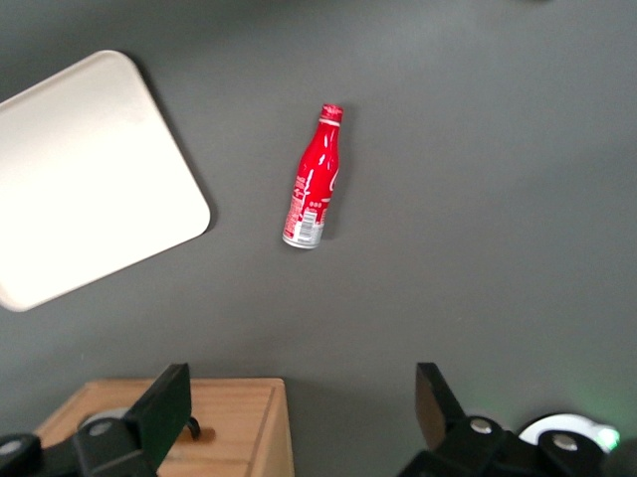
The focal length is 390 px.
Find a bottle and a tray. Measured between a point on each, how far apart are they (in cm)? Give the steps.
Bottle: pixel (314, 190), depth: about 48.8 cm
Tray: pixel (91, 179), depth: about 54.2 cm
Gap across the image: about 32.0 cm
Depth gap = 54.2 - 48.8 = 5.4 cm
Total distance = sqrt(gap across the image^2 + depth gap^2) = sqrt(32.0^2 + 5.4^2) = 32.5 cm
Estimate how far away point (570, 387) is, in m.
0.62
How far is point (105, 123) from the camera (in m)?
0.52
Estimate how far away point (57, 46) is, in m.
0.49
